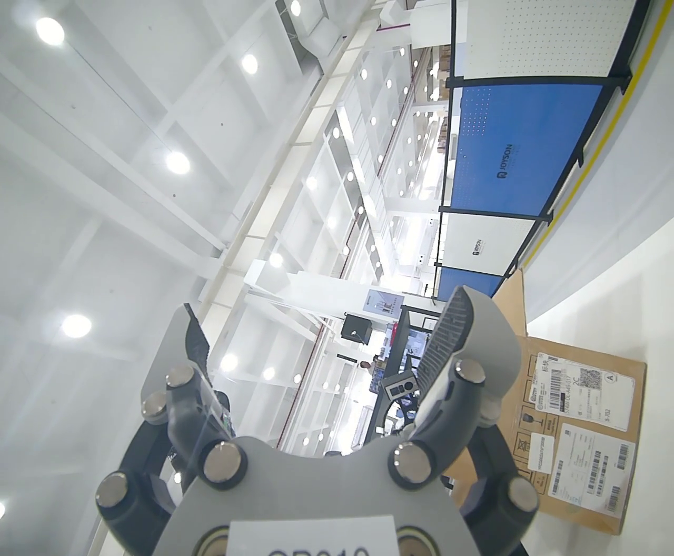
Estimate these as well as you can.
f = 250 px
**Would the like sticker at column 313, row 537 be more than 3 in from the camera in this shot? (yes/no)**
No

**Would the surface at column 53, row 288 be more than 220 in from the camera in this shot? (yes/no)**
No

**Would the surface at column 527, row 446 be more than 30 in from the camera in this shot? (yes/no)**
No

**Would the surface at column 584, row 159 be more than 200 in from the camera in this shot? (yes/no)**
No

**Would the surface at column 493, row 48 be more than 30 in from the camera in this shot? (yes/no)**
Yes

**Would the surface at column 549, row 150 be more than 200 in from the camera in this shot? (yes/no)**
No

